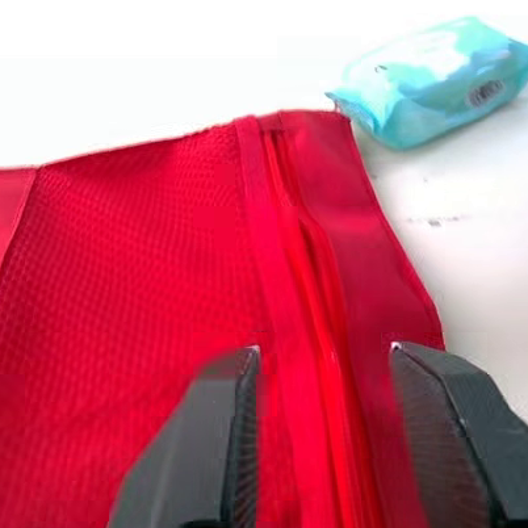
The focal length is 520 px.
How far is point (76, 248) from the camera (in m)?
0.199
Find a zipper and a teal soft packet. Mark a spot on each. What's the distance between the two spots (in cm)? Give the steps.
Zipper: at (310, 255), depth ≈ 16.5 cm
Teal soft packet: at (436, 80), depth ≈ 22.0 cm
Gap across the image ≈ 10.0 cm
Depth gap = 22.0 - 16.5 = 5.5 cm
Total distance = √(gap across the image² + depth gap²) = √(10.0² + 5.5²) = 11.4 cm
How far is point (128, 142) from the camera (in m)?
0.270
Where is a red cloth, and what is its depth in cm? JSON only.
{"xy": [95, 275], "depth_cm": 18.9}
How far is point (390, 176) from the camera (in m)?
0.227
